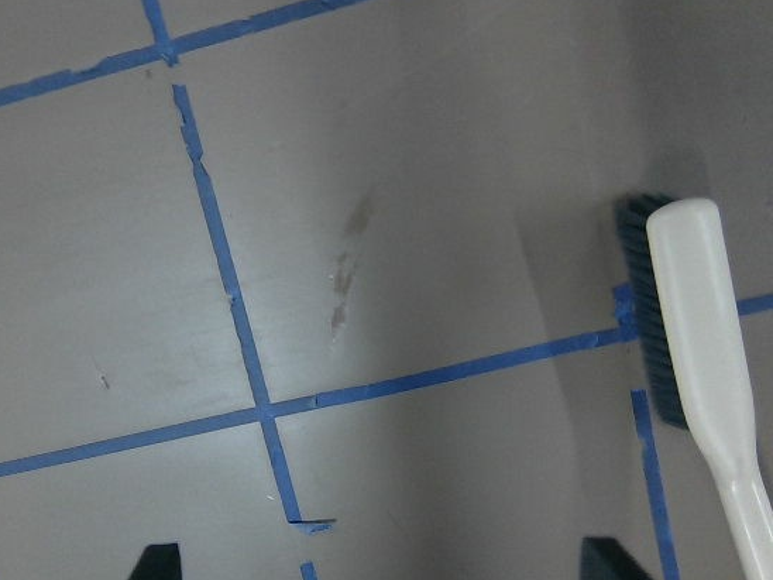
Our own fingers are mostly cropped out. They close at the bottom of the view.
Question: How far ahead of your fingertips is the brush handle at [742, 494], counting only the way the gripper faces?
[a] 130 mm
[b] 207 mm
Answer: [b]

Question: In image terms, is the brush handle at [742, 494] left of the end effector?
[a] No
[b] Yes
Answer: [a]

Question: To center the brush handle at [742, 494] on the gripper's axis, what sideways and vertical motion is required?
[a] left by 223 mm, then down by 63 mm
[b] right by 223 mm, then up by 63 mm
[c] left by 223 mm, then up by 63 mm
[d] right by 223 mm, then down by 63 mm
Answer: [d]

